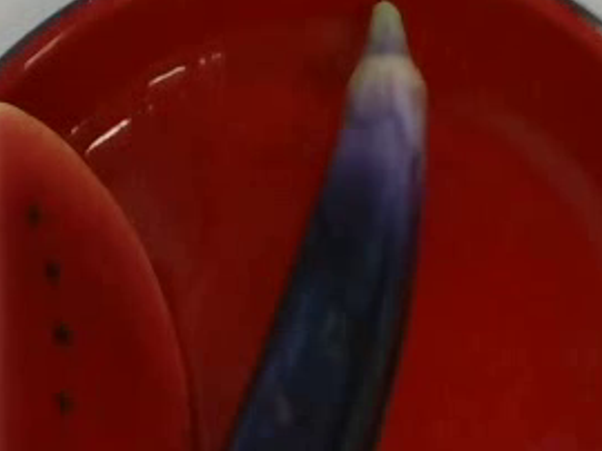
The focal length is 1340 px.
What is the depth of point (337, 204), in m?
0.368
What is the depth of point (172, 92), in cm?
41.5
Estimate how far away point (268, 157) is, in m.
0.408
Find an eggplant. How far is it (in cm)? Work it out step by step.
Location: (313, 409)
Edges: (287, 280), (405, 321)
Size in pixels = √((405 - 287)² + (321 - 280)²) = 125 px
Physical size ≈ 3.4 cm
Distance from the camera = focal length · physical size / size in pixels = 1340 · 3.4 / 125 = 36.4 cm
